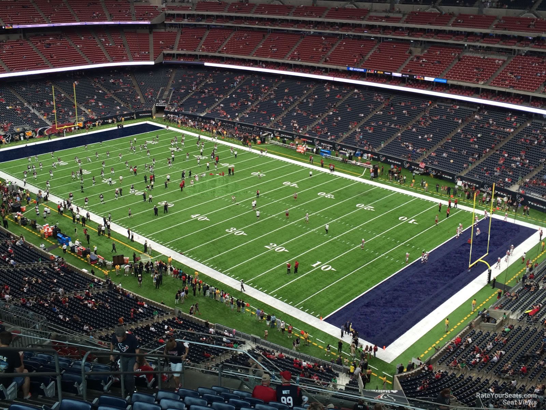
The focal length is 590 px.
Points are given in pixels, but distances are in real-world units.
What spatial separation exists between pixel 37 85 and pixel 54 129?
9.35 m

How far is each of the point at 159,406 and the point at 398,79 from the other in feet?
203

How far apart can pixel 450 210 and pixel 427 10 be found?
31.7m

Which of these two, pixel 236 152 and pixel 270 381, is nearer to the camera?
pixel 270 381

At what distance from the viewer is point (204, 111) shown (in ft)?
245

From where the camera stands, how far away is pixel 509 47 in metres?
60.3

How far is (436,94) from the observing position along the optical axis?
62.6 m

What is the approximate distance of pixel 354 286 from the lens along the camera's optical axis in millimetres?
36719

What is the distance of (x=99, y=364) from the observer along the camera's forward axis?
13742 millimetres

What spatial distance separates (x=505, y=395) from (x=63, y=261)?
86.6 feet

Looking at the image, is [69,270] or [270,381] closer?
[270,381]

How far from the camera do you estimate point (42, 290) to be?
31062 mm

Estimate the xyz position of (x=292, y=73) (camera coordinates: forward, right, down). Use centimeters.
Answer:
(7425, 252, -1655)

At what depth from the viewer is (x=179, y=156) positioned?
2382 inches

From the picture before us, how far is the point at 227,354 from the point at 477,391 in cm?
1098

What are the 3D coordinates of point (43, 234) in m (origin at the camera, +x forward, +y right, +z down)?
(42.59, -16.58, 2.14)

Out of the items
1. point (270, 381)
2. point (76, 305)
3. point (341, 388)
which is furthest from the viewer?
point (76, 305)

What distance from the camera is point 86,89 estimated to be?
7562 centimetres

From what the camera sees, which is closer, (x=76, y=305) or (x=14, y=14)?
(x=76, y=305)

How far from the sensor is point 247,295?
35875mm

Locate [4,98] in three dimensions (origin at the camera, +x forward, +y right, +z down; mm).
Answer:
(68438, -31159, -12357)

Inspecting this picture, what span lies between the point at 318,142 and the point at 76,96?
31.5 m

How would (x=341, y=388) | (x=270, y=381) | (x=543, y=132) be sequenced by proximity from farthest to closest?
(x=543, y=132), (x=341, y=388), (x=270, y=381)
